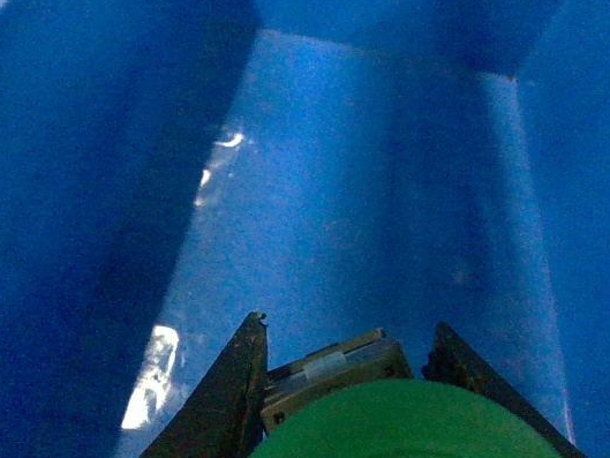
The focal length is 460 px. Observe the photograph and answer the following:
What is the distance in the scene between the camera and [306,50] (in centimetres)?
44.1

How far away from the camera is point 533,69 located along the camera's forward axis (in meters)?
0.422

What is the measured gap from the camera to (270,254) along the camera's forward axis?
1.060 ft

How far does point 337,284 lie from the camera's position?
31.8 cm

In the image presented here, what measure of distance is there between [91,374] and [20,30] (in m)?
0.184

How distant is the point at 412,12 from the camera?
41.5 cm

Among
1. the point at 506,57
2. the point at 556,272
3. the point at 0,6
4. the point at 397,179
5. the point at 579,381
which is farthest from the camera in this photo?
the point at 506,57

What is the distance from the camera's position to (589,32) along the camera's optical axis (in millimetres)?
347

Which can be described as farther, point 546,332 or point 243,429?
point 546,332

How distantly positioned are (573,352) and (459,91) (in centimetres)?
26.0

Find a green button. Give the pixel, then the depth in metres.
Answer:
(407,443), 0.058 metres

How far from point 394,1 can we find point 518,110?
0.513 feet

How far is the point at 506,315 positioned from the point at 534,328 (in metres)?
0.020

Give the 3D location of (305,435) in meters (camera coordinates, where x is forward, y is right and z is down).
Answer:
(0.061, 0.000, 0.028)

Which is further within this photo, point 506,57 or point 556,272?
point 506,57

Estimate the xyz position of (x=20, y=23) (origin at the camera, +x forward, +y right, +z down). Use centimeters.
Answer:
(18.4, -11.5, -8.3)

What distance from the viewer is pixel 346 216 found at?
0.350m

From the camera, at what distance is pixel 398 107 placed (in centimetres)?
42.2
